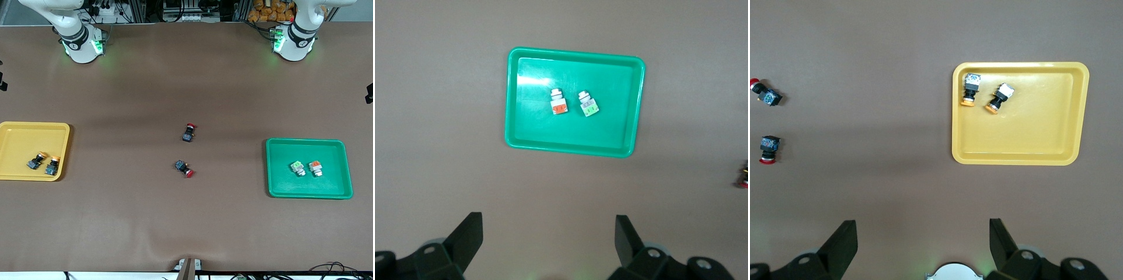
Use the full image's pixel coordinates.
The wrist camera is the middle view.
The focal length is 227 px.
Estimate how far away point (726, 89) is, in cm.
57.3
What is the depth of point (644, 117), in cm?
59.3
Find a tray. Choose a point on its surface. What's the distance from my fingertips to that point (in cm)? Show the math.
Where the fingertips would meet: pixel (549, 228), depth: about 16.4 cm
Tray: pixel (532, 123), depth: about 60.4 cm
Forward = object depth - fingertip depth = 60.4 - 16.4 = 44.0 cm
Right of the fingertips: about -7.2 cm
Down from the fingertips: about -11.3 cm
Straight-line distance = sqrt(forward^2 + right^2 + down^2) = sqrt(44.0^2 + (-7.2)^2 + (-11.3)^2) = 46.0 cm
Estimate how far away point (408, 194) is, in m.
0.651
